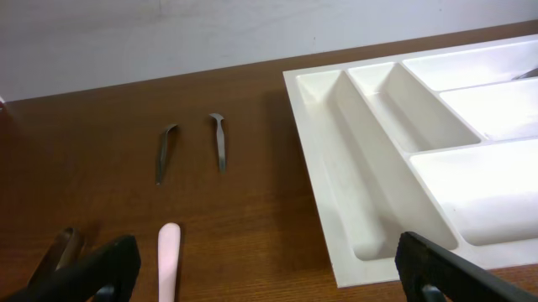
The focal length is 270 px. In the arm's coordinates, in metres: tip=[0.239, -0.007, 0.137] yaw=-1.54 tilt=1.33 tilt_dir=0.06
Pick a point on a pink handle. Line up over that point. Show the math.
Pink handle: pixel (171, 231)
Going straight down, the gripper lands: below the image
Error right in the image ≈ -0.117 m
Error up in the image ≈ 0.107 m
Image right, in the arm's axes = (cos(yaw), sin(yaw)) = (cos(-1.54), sin(-1.54)) = (0.031, -1.000)
Image up, in the arm's axes = (-sin(yaw), cos(yaw)) = (1.000, 0.031)
Move = error right × image right + error up × image up = -0.117 × (0.031, -1.000) + 0.107 × (1.000, 0.031) = (0.103, 0.120) m
New position = tip + move = (0.239, -0.007) + (0.103, 0.120) = (0.342, 0.113) m
Length of the move = √(0.103² + 0.120²) = 0.158 m
Lined up to begin with (within 0.02 m)? 0.158 ≥ 0.02, so no
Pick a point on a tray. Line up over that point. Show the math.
Tray: pixel (417, 120)
Going straight down, the gripper lands: below the image
Error right in the image ≈ 0.179 m
Error up in the image ≈ 0.250 m
Image right, in the arm's axes = (cos(yaw), sin(yaw)) = (cos(-1.54), sin(-1.54)) = (0.031, -1.000)
Image up, in the arm's axes = (-sin(yaw), cos(yaw)) = (1.000, 0.031)
Move = error right × image right + error up × image up = 0.179 × (0.031, -1.000) + 0.250 × (1.000, 0.031) = (0.256, -0.171) m
New position = tip + move = (0.239, -0.007) + (0.256, -0.171) = (0.495, -0.178) m
Length of the move = √(0.256² + (-0.171)²) = 0.308 m
Lined up to begin with (within 0.02 m)? 0.308 ≥ 0.02, so no
